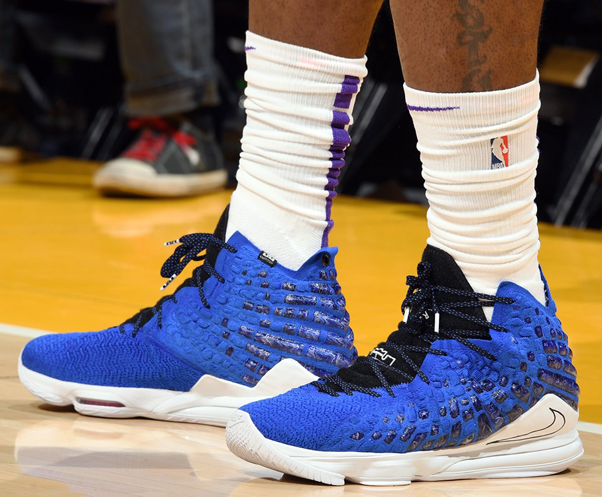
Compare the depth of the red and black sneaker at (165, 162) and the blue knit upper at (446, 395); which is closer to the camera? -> the blue knit upper
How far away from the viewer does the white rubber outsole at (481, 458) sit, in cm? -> approximately 119.3 centimetres
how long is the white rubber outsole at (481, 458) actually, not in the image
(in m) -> approximately 0.307 metres
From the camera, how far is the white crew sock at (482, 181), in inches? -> approximately 45.7 inches
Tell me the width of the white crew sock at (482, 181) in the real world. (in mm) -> approximately 96 millimetres
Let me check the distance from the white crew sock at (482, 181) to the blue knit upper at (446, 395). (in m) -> approximately 0.191 metres
